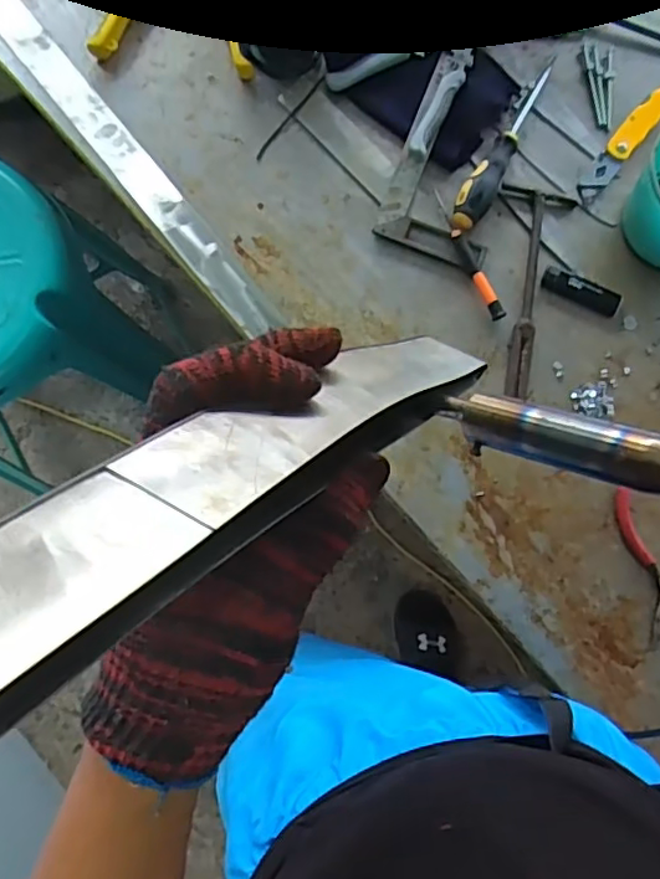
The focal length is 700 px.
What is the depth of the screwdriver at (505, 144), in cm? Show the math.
Edge pixels: (552, 63), (459, 233)
True size across the view ≈ 19.3 cm
Size in pixels = √((552 - 459)² + (233 - 63)²) = 194 px
Distance from the camera = focal length × true size / size in pixels = 700 × 19.3 / 194 = 69.6 cm
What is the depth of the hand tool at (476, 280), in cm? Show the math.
Edge pixels: (454, 229), (500, 320)
True size across the view ≈ 9.9 cm
Size in pixels = √((500 - 454)² + (320 - 229)²) = 102 px
Distance from the camera = focal length × true size / size in pixels = 700 × 9.9 / 102 = 67.9 cm
